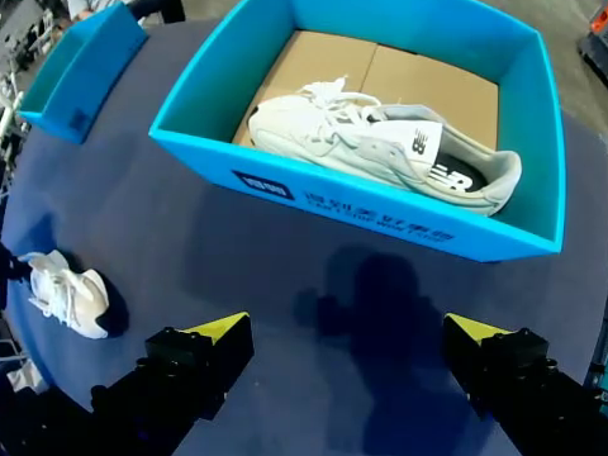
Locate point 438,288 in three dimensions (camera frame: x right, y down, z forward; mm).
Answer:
(156, 72, 279)

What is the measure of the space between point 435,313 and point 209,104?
35.5cm

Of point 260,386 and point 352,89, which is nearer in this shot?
point 260,386

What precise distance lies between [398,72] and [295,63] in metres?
0.155

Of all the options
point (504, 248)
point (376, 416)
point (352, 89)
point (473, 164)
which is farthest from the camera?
point (352, 89)

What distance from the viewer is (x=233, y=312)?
307mm

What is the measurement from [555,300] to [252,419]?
0.457 metres

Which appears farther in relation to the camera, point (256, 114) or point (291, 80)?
point (291, 80)

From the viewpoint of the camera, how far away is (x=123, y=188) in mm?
370

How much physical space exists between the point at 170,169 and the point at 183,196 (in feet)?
0.180

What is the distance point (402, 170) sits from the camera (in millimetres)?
198

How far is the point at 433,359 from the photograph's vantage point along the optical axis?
0.266m

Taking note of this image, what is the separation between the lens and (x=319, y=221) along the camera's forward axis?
12.28 inches

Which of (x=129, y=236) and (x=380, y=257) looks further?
(x=129, y=236)

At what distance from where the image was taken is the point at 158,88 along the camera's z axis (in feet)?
1.303

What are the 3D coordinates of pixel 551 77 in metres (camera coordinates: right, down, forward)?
(0.263, -0.169, 0.160)

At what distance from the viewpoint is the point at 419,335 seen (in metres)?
0.274

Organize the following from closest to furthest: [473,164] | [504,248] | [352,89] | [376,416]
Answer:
1. [504,248]
2. [473,164]
3. [376,416]
4. [352,89]

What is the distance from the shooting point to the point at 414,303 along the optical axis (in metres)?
0.281

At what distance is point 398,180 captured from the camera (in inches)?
8.41

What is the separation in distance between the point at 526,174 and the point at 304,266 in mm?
274

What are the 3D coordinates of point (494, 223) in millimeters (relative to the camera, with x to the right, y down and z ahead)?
(133, -2, 153)

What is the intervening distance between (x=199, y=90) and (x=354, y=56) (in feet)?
0.784
